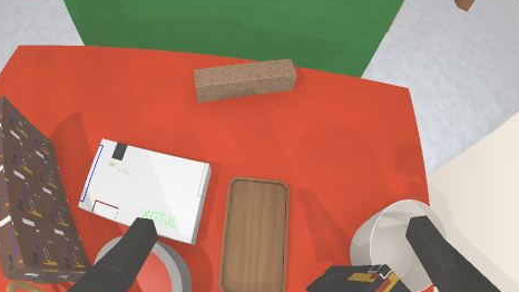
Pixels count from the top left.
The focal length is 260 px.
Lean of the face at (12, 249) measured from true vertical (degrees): 89
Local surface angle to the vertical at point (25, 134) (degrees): 0
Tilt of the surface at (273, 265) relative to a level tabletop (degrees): 0
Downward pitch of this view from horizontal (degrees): 65
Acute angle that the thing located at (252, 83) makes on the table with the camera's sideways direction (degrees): 13
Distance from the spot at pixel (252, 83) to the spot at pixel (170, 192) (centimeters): 17.2
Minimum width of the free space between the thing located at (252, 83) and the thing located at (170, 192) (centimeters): 9.1
